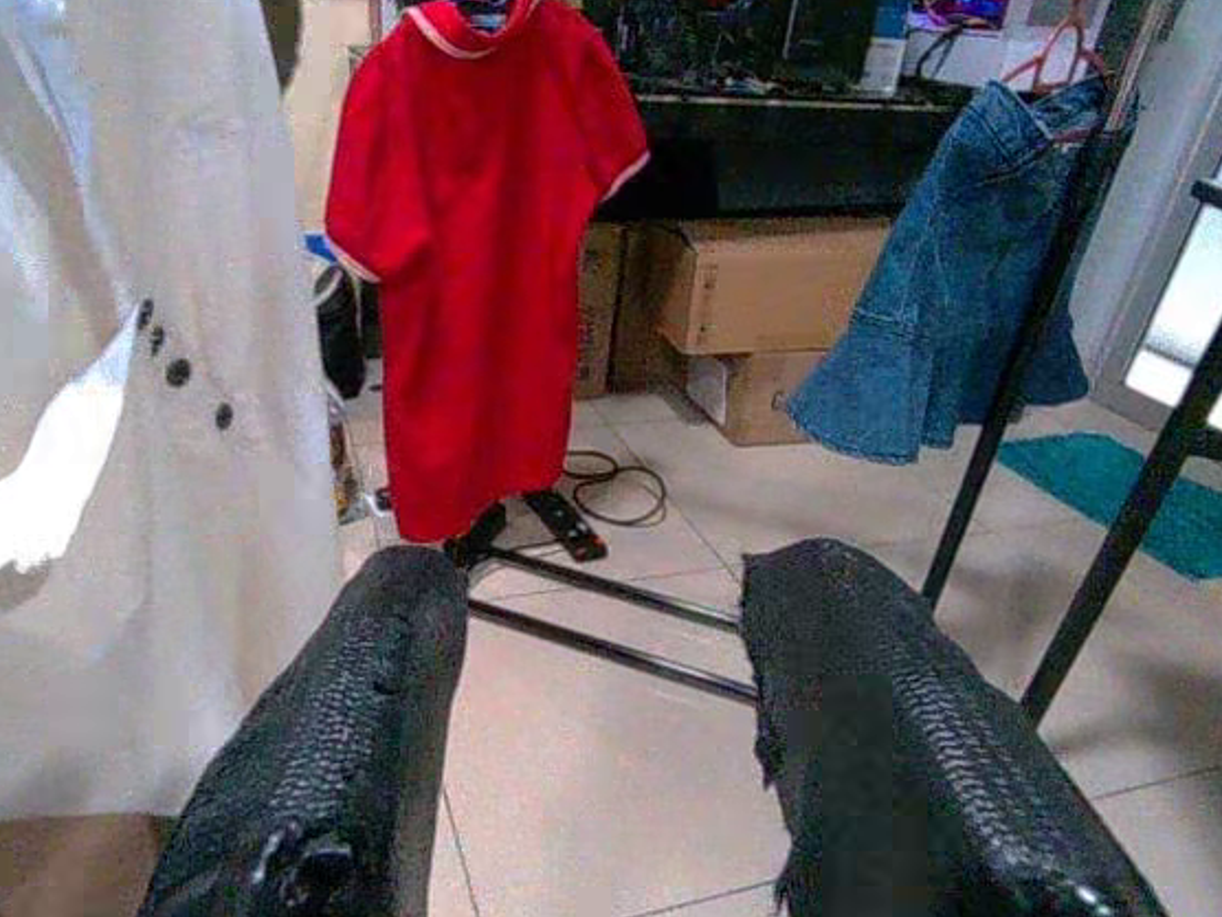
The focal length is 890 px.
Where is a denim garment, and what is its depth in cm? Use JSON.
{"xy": [943, 306], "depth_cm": 80.7}
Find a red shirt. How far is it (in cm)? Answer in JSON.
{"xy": [484, 146], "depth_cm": 101.4}
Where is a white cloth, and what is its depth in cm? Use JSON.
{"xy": [93, 163], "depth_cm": 28.4}
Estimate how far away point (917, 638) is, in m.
0.075
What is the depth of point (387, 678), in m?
0.071
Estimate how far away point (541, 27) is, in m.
0.999
